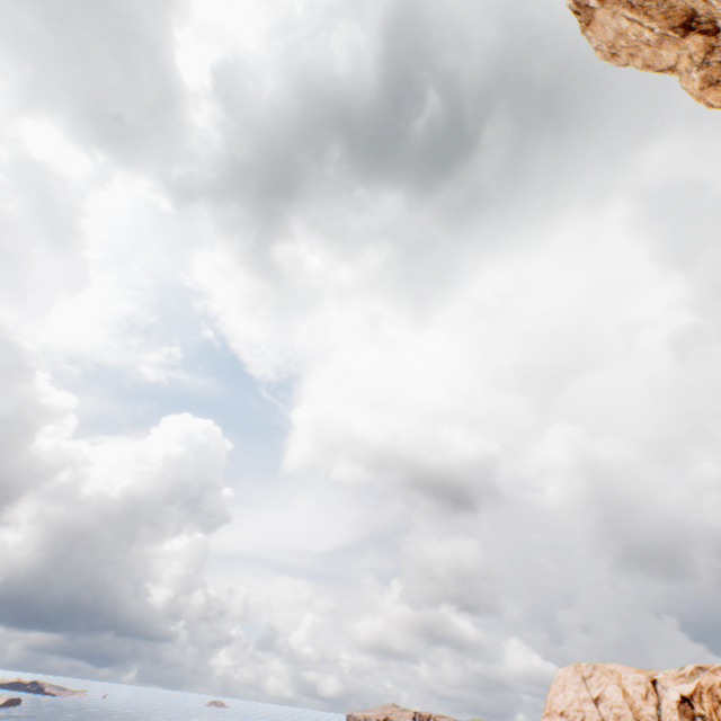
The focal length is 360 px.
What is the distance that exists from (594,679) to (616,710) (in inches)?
280

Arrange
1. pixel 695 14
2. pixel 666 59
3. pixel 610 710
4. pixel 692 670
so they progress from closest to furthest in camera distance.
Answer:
pixel 695 14 < pixel 666 59 < pixel 692 670 < pixel 610 710

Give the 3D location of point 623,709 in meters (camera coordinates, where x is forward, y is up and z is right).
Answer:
(64.69, -62.56, 47.20)

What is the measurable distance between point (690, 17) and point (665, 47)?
2348 millimetres

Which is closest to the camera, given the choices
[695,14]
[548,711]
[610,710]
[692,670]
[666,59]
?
[695,14]

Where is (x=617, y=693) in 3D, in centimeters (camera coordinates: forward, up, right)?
(6731, -6216, 4807)

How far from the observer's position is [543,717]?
73562 mm

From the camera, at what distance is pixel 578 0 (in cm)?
1597

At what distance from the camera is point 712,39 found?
13547 millimetres

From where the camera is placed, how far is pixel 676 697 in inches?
2044

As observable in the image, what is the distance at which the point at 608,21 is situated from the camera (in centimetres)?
1661

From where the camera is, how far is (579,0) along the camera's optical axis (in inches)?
628

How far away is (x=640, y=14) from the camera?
14.3 m

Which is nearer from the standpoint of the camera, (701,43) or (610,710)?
(701,43)

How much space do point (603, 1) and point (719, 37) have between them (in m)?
4.51

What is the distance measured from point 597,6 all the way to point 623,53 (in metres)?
3.87

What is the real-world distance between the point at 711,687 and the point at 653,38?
230 feet

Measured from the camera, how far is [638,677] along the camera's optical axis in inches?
2547

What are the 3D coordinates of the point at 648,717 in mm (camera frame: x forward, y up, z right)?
(60250, -59591, 48106)

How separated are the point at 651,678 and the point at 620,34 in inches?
3688

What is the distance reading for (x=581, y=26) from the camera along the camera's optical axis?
18.0 m

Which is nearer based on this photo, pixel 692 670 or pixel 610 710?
pixel 692 670

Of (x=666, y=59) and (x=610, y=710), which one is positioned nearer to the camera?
(x=666, y=59)
